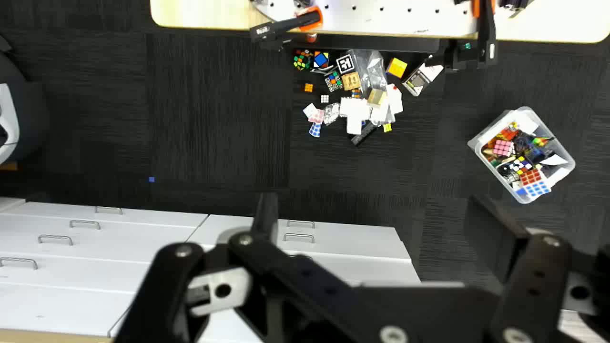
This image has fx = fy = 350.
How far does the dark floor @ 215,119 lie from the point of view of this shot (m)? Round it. about 1.51 metres
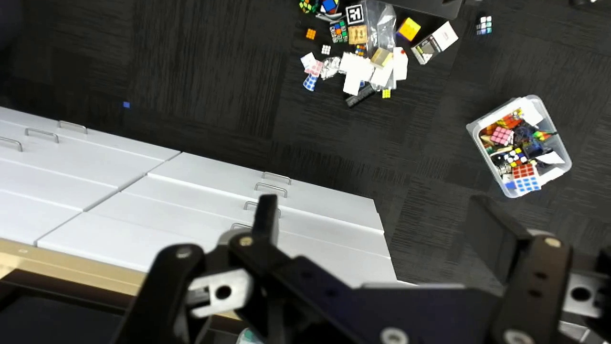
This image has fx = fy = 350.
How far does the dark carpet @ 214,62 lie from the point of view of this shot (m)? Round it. about 1.39 metres
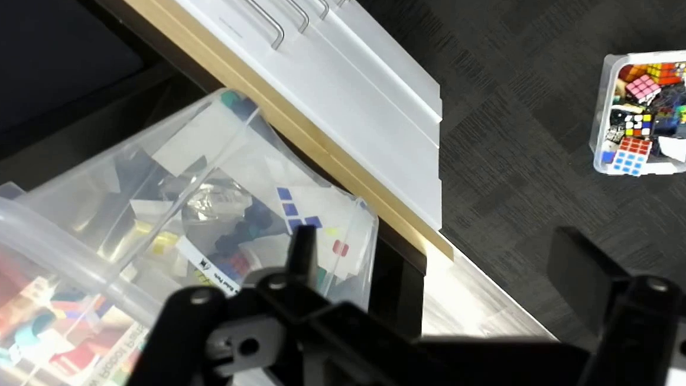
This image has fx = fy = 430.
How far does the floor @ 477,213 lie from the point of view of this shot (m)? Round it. about 1.53 metres
